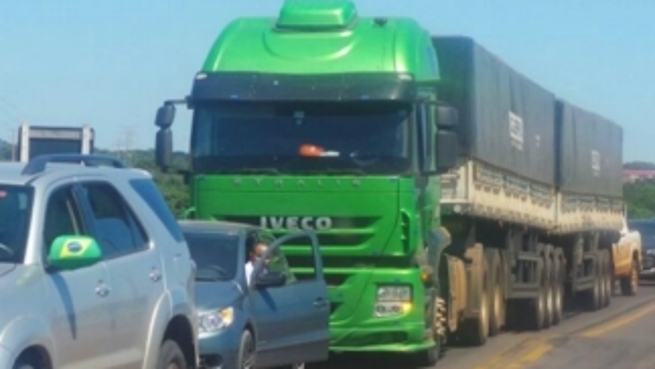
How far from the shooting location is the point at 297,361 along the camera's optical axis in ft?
54.8

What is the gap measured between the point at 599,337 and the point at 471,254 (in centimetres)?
374

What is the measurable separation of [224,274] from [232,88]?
12.4 ft

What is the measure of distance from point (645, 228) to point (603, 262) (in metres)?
13.4

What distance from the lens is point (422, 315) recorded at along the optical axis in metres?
19.0

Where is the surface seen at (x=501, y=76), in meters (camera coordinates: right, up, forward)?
(2.51, 1.56, 24.93)

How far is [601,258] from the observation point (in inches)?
1406

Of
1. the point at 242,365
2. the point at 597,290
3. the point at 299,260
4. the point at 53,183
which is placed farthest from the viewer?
the point at 597,290

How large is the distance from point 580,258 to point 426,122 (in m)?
14.1

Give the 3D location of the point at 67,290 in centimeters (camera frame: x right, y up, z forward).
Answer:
(-149, -61, 1006)

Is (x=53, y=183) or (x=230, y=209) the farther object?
(x=230, y=209)

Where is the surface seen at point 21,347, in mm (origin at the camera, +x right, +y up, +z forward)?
(-1640, -875, 9362)

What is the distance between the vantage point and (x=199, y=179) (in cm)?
1901

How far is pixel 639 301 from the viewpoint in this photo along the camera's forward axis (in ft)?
125

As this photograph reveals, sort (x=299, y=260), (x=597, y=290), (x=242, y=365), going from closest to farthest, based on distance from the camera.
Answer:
(x=242, y=365)
(x=299, y=260)
(x=597, y=290)

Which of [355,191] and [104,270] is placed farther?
[355,191]

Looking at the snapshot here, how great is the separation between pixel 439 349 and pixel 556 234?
942 cm

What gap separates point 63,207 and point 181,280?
1479mm

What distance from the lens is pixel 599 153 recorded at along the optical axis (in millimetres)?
36553

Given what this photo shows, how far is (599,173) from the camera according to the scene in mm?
36242

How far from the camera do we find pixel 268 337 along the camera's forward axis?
16.0 metres

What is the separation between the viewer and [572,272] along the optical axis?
1258 inches

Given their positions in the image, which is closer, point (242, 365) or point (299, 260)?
point (242, 365)
